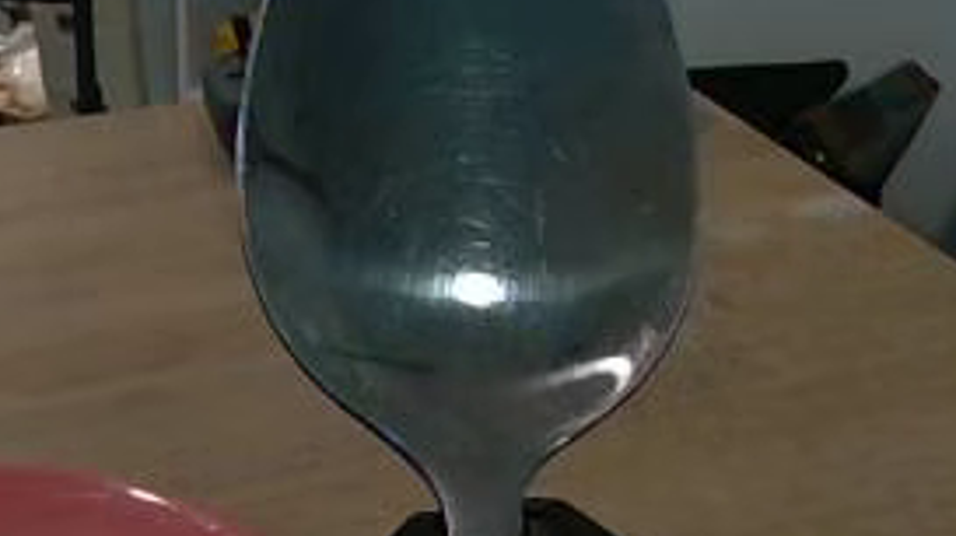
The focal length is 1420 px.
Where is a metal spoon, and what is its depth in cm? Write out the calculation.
Position in the image: (467, 155)
Endpoints: (250, 267), (691, 248)
Size in the image = sqrt((691 - 250)^2 + (267 - 248)^2) = 441 px
Real size ≈ 3.8 cm
Distance = focal length * real size / size in the image = 1420 * 3.8 / 441 = 12.2 cm
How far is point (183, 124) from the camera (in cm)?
66.0
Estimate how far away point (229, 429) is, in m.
0.424
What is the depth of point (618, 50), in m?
0.127
